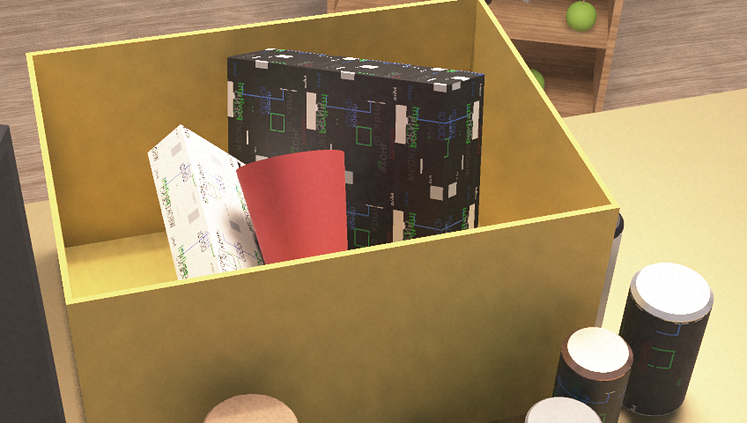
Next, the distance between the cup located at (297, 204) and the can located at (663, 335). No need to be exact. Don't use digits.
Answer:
three hundred twelve millimetres
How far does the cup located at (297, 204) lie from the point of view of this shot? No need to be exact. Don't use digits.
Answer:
nine hundred twenty-four millimetres
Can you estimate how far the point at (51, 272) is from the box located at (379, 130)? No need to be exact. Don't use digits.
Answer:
three hundred seventy-two millimetres
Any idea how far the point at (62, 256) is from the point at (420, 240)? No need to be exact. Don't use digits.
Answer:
two hundred forty-eight millimetres
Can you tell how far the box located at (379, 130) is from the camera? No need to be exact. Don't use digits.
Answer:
nine hundred ninety-three millimetres
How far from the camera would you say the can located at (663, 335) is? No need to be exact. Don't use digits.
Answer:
one thousand six millimetres
